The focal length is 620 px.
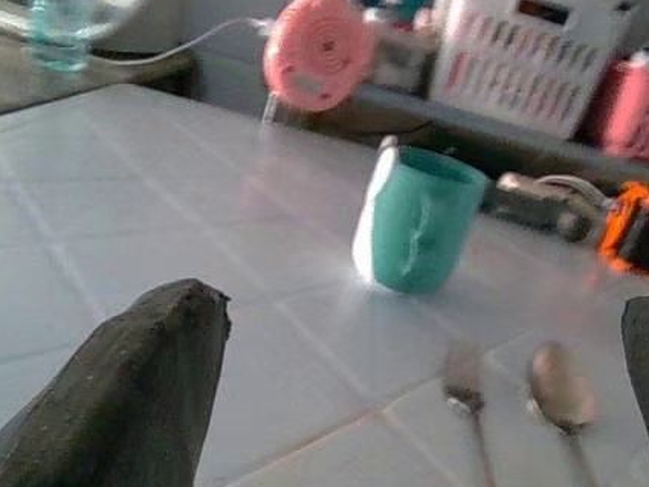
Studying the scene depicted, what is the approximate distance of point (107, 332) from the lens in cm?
8.0

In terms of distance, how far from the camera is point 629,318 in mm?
98

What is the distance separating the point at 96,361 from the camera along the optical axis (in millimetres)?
74

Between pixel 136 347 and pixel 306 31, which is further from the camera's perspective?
pixel 306 31

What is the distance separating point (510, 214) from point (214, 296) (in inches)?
25.81

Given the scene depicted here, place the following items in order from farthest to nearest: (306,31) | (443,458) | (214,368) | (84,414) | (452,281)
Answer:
(306,31) > (452,281) > (443,458) > (214,368) > (84,414)

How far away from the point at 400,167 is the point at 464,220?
5.7cm

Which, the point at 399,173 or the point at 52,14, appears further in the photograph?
the point at 52,14

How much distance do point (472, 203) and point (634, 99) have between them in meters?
0.555

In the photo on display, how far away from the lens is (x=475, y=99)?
85.7 cm

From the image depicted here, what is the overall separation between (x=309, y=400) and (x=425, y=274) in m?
0.154

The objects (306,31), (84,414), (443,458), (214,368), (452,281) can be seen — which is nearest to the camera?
(84,414)

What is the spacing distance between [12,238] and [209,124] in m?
0.434

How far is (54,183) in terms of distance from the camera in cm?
48.4

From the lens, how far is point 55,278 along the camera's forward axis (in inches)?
13.90

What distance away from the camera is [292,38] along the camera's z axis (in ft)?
2.604

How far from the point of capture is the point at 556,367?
1.202 feet

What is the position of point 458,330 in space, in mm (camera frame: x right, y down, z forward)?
(94, 60, 423)

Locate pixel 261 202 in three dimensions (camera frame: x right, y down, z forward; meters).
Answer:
(-0.056, -0.037, 0.558)

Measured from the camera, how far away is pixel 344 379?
334 millimetres

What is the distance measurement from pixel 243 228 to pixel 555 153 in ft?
1.828

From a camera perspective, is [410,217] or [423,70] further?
[423,70]

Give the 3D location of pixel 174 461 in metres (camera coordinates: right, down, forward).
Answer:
(-0.019, 0.028, 0.080)
